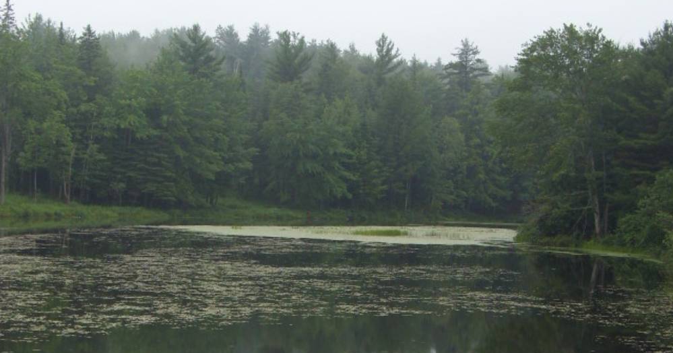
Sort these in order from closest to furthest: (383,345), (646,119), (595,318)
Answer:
(383,345) → (595,318) → (646,119)

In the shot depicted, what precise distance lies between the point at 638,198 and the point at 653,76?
24.1 ft

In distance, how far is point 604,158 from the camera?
5019cm

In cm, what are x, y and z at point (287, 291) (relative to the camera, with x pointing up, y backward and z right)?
(-361, -2437, -154)

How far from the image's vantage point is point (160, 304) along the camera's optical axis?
2109cm

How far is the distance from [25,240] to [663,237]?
3390 centimetres

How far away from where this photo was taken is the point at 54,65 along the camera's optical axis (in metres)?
77.6

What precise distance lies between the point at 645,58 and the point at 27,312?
134 ft

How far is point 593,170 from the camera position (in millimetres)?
49297

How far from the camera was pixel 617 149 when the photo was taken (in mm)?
49640

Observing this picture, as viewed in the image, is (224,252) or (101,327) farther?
(224,252)

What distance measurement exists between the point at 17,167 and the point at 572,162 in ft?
180

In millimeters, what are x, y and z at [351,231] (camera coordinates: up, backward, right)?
(-4033, -57067, 1087)

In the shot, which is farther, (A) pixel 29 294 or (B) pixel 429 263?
(B) pixel 429 263

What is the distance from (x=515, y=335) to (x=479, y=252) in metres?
22.8

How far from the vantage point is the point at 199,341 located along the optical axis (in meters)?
16.7

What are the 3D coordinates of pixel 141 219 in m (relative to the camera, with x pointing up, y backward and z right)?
(-3.90, -69.60, -17.48)

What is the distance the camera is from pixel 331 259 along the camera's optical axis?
35054mm

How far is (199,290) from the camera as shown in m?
23.9

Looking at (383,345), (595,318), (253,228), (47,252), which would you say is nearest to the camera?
(383,345)

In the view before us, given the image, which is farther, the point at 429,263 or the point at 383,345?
the point at 429,263

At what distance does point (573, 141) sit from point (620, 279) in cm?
1950

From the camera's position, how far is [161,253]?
3529 cm
